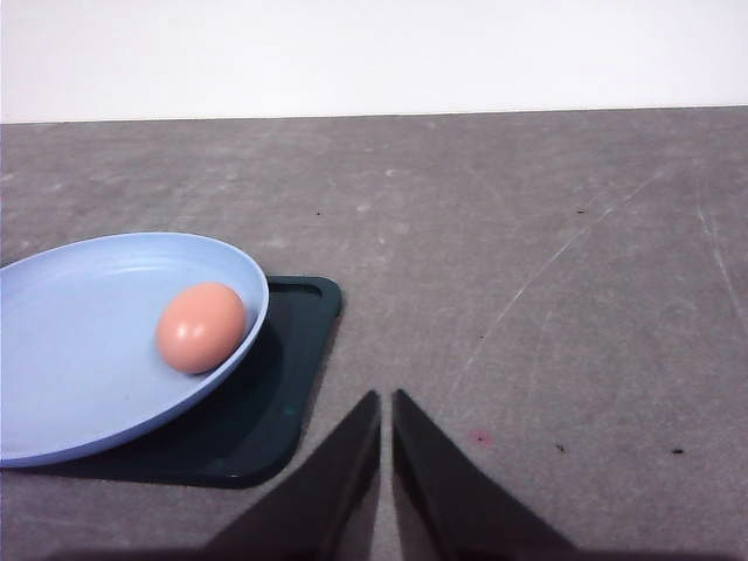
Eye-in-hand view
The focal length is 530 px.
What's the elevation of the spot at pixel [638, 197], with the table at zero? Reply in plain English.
The spot at pixel [638, 197] is 0.0in above the table.

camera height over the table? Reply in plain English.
The camera is 8.3in above the table.

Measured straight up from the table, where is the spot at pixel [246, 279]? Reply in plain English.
Measured up from the table, the spot at pixel [246, 279] is at 1.0in.

